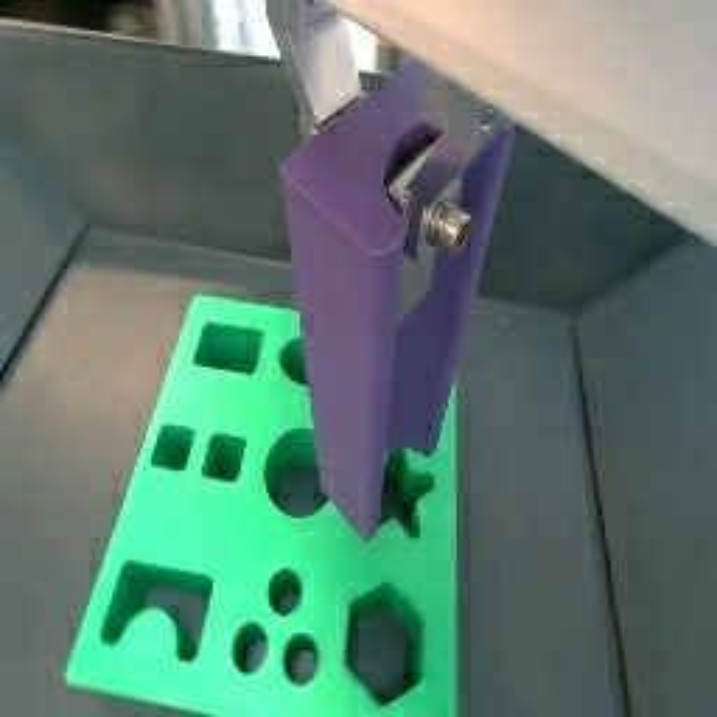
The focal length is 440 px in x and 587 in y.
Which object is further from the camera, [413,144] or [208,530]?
[208,530]

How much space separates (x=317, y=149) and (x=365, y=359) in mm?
47

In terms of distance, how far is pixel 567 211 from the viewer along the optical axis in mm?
399

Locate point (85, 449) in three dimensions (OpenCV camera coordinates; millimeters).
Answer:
(-227, 59, 371)

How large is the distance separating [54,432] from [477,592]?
1.205 ft

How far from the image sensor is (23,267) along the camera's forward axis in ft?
1.404

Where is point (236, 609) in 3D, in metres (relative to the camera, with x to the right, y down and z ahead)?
(-0.072, 0.119, 0.275)

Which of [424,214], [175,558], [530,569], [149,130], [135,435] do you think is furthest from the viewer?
[149,130]

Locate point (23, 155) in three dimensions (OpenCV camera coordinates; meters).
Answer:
(-0.337, -0.157, 0.446)

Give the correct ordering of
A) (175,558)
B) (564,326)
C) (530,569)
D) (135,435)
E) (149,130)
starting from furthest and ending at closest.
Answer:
(564,326), (149,130), (135,435), (530,569), (175,558)

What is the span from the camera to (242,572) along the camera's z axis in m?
0.285

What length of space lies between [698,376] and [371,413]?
31.1cm

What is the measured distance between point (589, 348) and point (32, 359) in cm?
53.2

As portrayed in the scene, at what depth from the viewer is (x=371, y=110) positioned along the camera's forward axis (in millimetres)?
120

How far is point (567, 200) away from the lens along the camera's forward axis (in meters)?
0.394

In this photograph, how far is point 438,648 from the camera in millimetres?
269

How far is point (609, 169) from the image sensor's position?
0.067 m

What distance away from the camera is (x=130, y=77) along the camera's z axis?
1.300 ft

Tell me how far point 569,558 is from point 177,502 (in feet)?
0.989

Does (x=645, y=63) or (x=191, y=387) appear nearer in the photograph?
(x=645, y=63)

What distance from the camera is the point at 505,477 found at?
14.74 inches

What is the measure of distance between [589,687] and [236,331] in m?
0.336

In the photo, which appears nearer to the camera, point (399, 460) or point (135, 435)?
point (399, 460)
